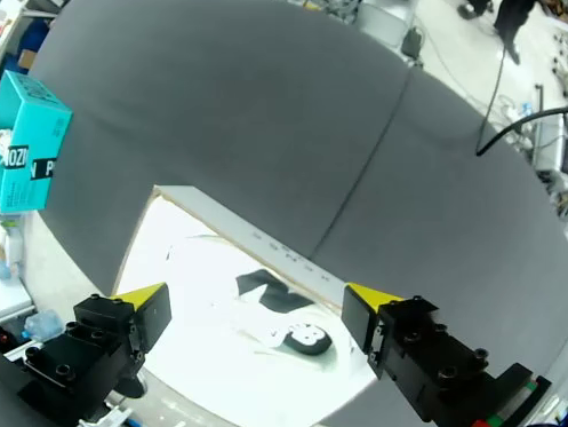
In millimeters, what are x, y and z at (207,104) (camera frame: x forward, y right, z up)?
(344, -120, 174)

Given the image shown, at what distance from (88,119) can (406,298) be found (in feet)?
2.345

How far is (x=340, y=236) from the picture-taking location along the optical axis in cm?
34.2

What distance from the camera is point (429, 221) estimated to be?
326mm

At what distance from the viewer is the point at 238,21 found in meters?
0.325

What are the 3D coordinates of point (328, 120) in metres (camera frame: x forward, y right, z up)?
(0.329, 0.067, 0.133)

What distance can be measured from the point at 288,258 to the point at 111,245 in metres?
0.355

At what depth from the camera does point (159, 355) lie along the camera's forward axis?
28.6 centimetres

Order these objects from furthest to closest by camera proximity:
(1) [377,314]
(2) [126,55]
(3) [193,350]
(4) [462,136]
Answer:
(2) [126,55] > (4) [462,136] > (3) [193,350] > (1) [377,314]

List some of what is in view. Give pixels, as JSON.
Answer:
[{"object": "teal box", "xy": [29, 144]}]

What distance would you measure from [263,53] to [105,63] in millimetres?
384

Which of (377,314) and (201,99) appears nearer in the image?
(377,314)

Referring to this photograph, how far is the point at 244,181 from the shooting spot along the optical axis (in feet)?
1.146

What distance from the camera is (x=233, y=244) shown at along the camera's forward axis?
257mm

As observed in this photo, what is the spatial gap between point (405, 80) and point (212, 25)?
35.3 centimetres

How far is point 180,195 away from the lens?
289 millimetres

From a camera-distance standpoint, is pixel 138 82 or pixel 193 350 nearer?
pixel 193 350

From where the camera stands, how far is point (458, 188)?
0.316 m
